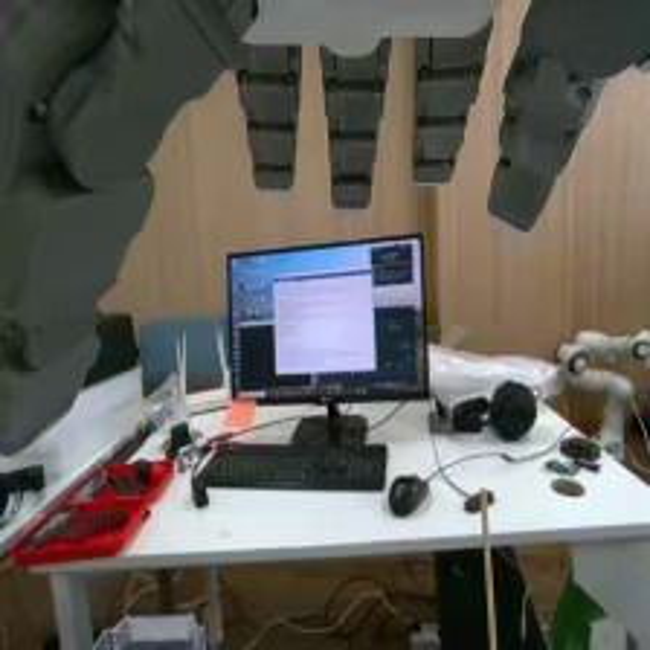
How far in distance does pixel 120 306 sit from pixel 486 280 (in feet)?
8.259

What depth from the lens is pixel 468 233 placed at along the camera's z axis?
8.470ft

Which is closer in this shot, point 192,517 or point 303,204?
point 192,517

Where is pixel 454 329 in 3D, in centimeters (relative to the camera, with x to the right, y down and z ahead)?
(82.3, 2.8, 261.8)

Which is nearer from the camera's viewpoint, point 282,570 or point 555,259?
point 282,570

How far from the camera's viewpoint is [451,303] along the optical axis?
103.26 inches

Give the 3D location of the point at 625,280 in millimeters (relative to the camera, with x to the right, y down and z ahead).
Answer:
(1945, -216, 2588)

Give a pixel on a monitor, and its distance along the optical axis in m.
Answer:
[326,323], 1.072 m

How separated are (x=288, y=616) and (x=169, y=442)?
82.8 centimetres

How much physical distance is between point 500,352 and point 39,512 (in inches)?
99.20

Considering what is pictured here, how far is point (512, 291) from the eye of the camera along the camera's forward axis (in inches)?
102.53

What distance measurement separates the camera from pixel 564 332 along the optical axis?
102.88 inches

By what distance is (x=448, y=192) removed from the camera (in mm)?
2564

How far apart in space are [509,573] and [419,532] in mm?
472

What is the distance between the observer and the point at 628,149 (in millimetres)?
2520

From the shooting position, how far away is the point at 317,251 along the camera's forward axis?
3.549ft

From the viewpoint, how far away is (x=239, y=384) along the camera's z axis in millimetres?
1099

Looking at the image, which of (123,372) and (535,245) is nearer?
(123,372)
